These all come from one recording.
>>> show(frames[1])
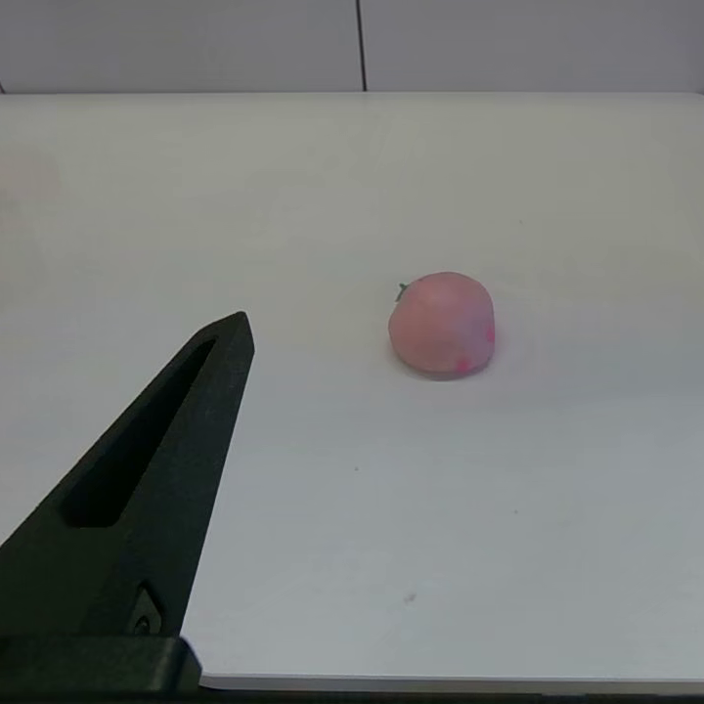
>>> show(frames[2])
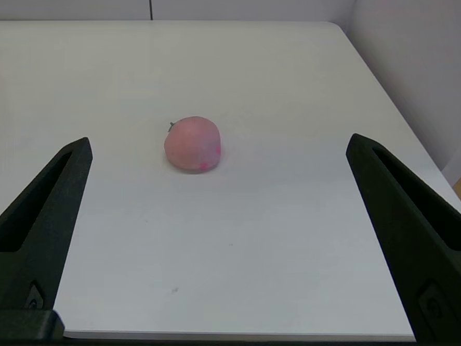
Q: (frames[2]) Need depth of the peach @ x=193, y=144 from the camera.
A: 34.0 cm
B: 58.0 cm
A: A
